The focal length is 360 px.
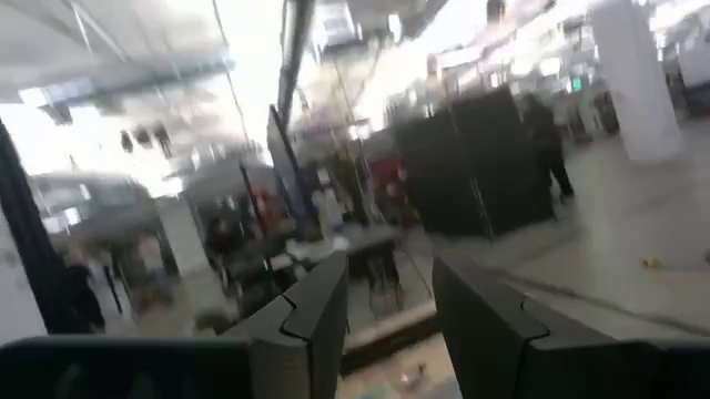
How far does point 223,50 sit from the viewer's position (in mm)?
3592

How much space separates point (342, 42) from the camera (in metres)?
4.003

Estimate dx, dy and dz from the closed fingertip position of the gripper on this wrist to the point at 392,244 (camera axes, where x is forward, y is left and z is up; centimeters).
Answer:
(124.2, -12.0, -14.0)

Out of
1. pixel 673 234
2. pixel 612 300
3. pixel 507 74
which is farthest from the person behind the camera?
pixel 507 74

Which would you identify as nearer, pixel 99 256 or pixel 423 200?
pixel 99 256

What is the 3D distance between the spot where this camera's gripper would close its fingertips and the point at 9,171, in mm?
781

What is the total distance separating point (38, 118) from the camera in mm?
3529

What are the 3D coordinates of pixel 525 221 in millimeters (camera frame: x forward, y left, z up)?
(4349, -2034, -233)

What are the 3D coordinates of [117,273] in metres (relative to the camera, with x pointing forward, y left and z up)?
(3.997, 2.685, -0.798)

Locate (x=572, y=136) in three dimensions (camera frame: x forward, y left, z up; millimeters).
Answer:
(4824, -2907, 877)

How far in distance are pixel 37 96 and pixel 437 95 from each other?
14.112 ft

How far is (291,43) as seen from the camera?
3424 millimetres

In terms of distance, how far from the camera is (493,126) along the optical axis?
4.171 meters

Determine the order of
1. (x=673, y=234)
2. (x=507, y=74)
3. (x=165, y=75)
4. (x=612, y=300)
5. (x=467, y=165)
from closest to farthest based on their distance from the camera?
(x=612, y=300) < (x=673, y=234) < (x=165, y=75) < (x=467, y=165) < (x=507, y=74)

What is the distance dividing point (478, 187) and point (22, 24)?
4400 millimetres

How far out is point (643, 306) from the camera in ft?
7.188

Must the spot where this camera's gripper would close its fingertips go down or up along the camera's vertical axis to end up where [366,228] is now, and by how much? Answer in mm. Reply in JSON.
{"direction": "down", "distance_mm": 104}

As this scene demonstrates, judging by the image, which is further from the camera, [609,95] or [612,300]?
[609,95]

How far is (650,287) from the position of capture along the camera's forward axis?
237.0cm

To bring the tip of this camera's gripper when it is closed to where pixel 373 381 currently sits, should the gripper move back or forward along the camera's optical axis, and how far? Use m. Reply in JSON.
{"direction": "forward", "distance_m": 0.569}

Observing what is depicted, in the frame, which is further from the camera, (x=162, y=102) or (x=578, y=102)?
(x=578, y=102)

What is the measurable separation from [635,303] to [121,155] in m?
4.797

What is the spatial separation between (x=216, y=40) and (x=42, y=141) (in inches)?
80.33

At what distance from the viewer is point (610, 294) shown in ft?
8.035

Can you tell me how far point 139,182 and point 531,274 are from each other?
415.0 cm

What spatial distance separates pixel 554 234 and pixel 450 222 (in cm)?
120.6

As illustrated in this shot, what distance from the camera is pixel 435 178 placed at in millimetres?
4670
